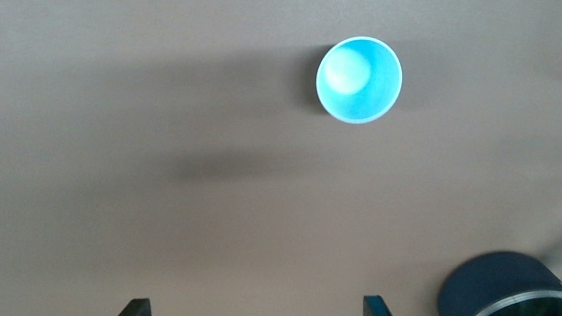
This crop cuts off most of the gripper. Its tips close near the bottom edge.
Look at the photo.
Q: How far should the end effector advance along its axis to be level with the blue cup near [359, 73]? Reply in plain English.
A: Ignoring sideways offset, the blue cup near [359, 73] is ahead of the fingertips along the gripper's axis by 241 millimeters.
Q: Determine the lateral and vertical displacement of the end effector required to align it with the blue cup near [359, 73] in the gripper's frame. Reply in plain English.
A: Aiming the tool tip at the blue cup near [359, 73] without moving forward requires 96 millimeters right and 137 millimeters up.
